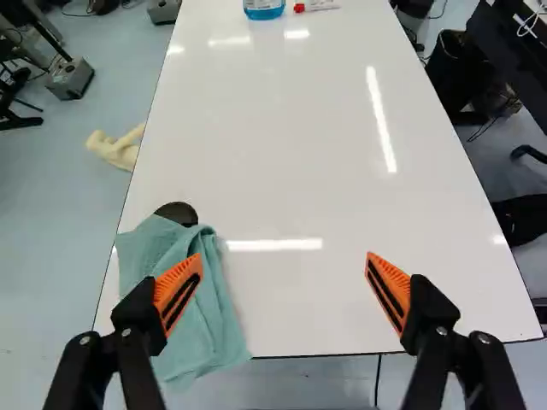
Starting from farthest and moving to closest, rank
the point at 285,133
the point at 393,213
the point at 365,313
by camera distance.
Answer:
the point at 285,133 > the point at 393,213 > the point at 365,313

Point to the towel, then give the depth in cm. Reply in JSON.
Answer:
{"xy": [209, 320], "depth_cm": 24.8}

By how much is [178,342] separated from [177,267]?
0.486 ft

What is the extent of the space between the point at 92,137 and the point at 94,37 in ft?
5.851

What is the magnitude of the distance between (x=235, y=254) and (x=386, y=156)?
29.3cm

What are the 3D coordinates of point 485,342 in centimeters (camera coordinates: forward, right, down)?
(9.4, 9.8, 6.3)

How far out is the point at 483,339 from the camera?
9.9cm

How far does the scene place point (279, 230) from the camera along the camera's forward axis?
0.303 m

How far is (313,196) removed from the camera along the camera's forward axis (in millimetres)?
322

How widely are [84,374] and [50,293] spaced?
5.237 feet

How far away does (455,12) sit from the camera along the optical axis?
1.725 meters

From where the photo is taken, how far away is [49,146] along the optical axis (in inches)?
59.93

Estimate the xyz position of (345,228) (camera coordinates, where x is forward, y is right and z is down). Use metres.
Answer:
(0.298, 0.093, 0.023)

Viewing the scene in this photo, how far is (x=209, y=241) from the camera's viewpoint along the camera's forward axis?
279 mm

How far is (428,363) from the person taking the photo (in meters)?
0.089

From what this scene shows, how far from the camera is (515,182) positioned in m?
1.119

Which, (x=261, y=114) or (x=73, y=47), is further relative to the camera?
(x=73, y=47)

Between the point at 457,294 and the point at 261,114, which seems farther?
the point at 261,114
